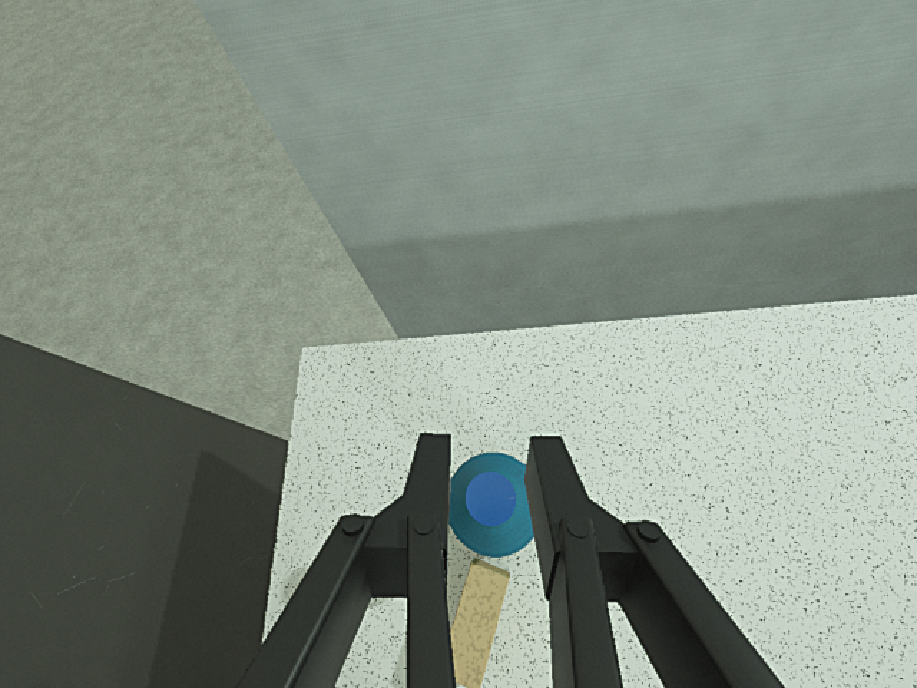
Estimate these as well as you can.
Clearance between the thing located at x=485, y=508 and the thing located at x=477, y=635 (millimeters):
13
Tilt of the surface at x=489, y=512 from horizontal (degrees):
0
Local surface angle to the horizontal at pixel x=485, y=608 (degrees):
0
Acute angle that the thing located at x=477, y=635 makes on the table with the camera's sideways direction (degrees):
71
